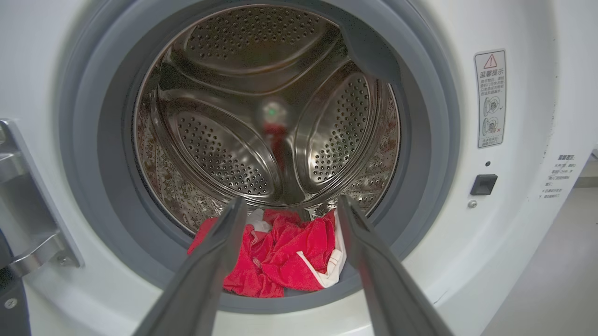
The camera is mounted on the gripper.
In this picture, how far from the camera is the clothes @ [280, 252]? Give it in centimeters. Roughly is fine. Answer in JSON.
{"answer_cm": 30}
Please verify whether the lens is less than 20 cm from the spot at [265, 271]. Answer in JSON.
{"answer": false}
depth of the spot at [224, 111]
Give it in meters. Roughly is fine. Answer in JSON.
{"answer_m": 0.51}
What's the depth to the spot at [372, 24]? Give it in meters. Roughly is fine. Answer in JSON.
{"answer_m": 0.15}
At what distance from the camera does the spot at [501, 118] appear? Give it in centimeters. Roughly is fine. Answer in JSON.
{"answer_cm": 19}
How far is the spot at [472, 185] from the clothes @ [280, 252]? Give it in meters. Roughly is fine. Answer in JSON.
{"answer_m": 0.23}
